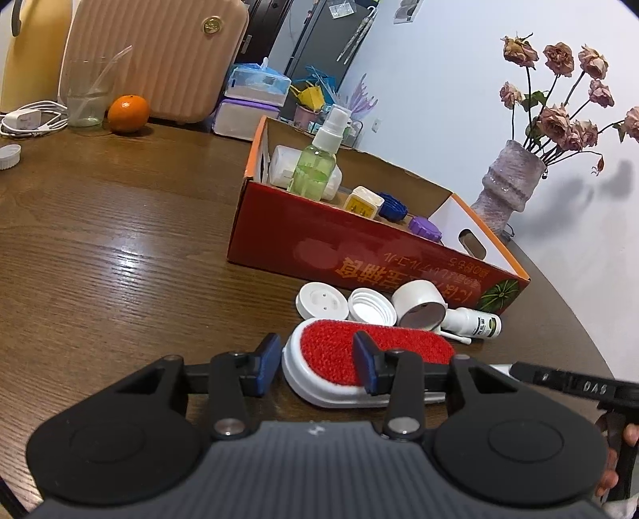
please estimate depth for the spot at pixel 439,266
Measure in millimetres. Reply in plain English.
The distance between the camera and the spot at pixel 439,266 comes out to 250 millimetres.
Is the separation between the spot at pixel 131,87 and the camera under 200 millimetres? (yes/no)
No.
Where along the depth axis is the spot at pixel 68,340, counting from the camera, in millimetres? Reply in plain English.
The spot at pixel 68,340 sits 120 millimetres from the camera.
